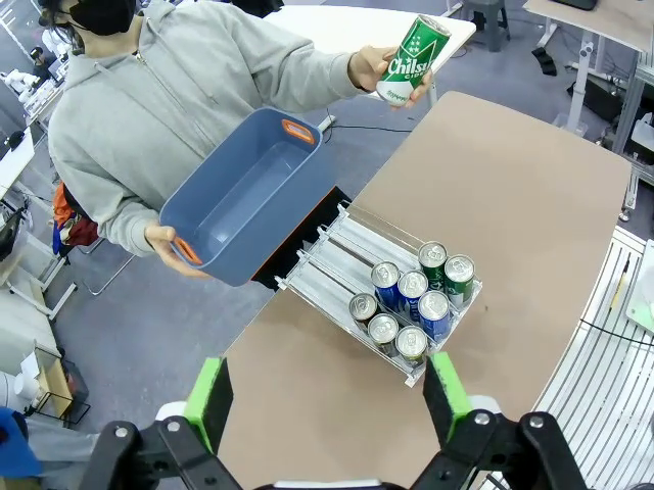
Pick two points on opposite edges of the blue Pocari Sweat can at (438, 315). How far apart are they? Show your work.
Physical span: about 4.7 cm
Edges: (420, 315), (449, 315)
Apparent span = 449 - 420 = 29 px
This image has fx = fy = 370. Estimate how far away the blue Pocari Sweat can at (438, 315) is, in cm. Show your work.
Depth = focal length * physical span / apparent span = 370 * 4.7 / 29 = 60.0 cm
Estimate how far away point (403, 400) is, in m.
0.645
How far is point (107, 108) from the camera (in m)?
0.597
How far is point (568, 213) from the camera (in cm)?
71.7
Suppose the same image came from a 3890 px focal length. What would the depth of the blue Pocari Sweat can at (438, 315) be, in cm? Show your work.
Depth = focal length * physical span / apparent span = 3890 * 4.7 / 29 = 630.4 cm
